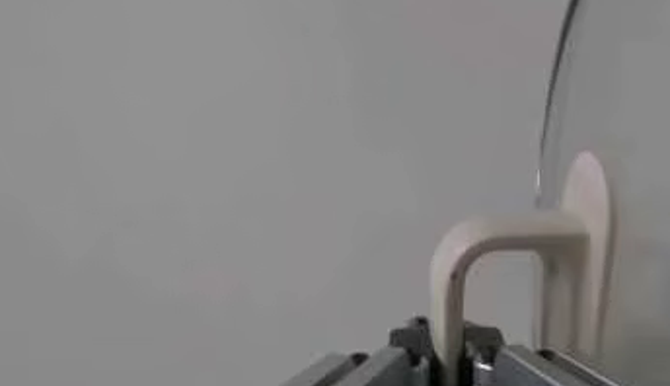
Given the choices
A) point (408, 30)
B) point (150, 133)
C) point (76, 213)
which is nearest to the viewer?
point (408, 30)

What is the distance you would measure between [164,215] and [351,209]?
0.209 metres

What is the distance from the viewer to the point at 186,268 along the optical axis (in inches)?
29.07

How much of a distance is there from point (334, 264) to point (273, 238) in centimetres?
7.0

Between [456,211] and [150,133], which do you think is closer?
[456,211]

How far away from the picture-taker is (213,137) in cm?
68.2

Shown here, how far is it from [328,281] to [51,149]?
1.096ft

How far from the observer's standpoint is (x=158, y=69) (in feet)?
2.209

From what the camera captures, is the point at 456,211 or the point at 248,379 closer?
the point at 456,211

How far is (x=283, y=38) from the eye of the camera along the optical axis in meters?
0.633

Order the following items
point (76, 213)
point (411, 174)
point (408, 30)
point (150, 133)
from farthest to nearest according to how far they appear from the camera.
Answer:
point (76, 213), point (150, 133), point (411, 174), point (408, 30)

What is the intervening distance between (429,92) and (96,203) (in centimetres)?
39.0

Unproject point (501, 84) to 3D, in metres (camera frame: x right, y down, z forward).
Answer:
(0.160, -0.104, 0.600)

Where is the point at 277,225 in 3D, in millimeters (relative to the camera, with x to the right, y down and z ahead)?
(-59, 34, 697)

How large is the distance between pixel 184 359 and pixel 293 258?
194 millimetres

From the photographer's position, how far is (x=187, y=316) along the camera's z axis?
2.485 ft

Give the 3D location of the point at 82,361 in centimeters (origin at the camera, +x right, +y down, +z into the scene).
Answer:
(-30.0, 20.2, 81.0)

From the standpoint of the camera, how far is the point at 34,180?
750 millimetres

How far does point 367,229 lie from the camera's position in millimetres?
676

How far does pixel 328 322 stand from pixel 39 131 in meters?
0.376

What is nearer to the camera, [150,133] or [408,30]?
[408,30]

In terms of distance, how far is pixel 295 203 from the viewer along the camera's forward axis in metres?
0.685

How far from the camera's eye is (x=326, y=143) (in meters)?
0.657
